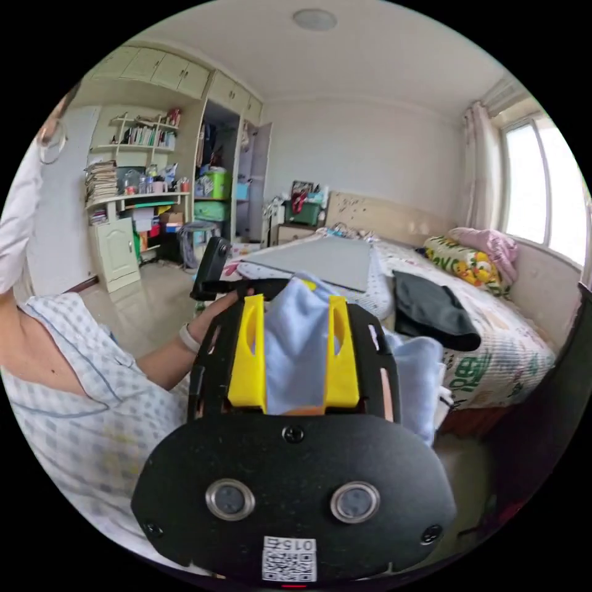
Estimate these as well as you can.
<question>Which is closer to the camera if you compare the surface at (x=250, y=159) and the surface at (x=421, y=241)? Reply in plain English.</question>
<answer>Comparing the surface at (x=250, y=159) and the surface at (x=421, y=241), the smaller distance from the camera belongs to the surface at (x=421, y=241).</answer>
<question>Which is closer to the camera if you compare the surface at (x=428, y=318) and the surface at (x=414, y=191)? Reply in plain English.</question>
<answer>Comparing the surface at (x=428, y=318) and the surface at (x=414, y=191), the smaller distance from the camera belongs to the surface at (x=428, y=318).</answer>
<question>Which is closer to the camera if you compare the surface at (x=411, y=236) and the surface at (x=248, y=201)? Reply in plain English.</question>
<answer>Comparing the surface at (x=411, y=236) and the surface at (x=248, y=201), the smaller distance from the camera belongs to the surface at (x=411, y=236).</answer>
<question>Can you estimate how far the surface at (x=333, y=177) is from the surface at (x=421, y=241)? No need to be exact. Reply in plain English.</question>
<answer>Straight-line distance, the surface at (x=421, y=241) to the surface at (x=333, y=177): 2.2 m.</answer>
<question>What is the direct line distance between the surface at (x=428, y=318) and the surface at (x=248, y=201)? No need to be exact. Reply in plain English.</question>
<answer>The 3D distance between the surface at (x=428, y=318) and the surface at (x=248, y=201) comes to 4.4 m.</answer>
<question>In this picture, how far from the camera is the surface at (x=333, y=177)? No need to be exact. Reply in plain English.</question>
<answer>The z-distance from the camera to the surface at (x=333, y=177) is 3.0 m.</answer>
